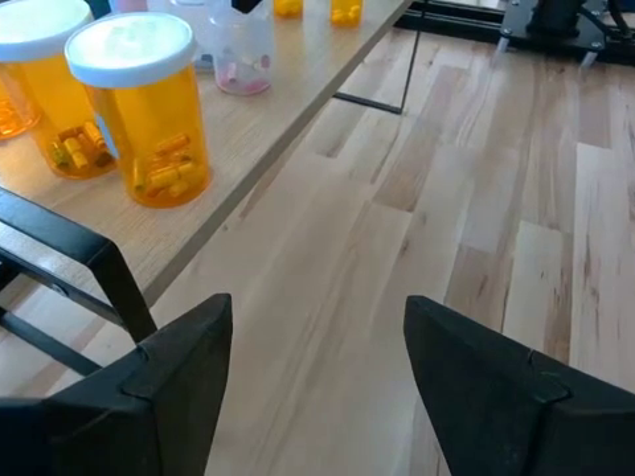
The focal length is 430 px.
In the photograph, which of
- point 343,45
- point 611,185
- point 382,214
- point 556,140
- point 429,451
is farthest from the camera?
point 556,140

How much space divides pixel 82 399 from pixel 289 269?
294 mm

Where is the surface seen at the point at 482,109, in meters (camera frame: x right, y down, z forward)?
(0.190, -0.150, 0.512)

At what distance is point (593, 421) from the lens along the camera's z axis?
0.05 m

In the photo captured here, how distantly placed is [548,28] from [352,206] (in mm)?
424

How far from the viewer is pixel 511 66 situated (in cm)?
58.1

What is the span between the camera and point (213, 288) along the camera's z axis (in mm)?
332

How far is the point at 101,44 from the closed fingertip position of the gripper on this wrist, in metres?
0.12

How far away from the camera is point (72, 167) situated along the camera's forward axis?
192 millimetres

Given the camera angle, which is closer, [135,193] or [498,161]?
[135,193]

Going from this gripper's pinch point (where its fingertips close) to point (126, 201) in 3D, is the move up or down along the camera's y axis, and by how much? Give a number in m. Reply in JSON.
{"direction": "up", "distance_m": 0.036}

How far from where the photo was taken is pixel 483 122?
0.49m

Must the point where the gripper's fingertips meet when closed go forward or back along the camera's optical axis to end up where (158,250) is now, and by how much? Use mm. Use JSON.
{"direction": "forward", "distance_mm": 57}

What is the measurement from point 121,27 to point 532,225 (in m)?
0.36

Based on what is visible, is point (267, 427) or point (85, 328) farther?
point (85, 328)

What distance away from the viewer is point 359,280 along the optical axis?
1.124 feet

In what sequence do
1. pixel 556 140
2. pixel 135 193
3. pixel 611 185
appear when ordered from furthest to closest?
pixel 556 140, pixel 611 185, pixel 135 193

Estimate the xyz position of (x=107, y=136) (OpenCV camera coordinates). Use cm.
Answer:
(-8.0, -3.9, 15.9)

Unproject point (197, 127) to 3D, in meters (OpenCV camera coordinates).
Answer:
(-0.049, -0.045, 0.172)

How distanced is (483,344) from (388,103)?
47.3 centimetres

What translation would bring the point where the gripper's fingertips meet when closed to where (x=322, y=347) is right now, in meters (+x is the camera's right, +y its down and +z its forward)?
(0.001, 0.057, 0.193)

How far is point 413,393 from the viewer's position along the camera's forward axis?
0.28 metres

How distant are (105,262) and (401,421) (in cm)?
21.6

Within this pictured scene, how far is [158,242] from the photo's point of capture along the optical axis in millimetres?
170

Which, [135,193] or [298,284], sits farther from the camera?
[298,284]

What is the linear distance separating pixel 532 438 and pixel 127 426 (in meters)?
0.06

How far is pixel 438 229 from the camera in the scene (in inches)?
15.03
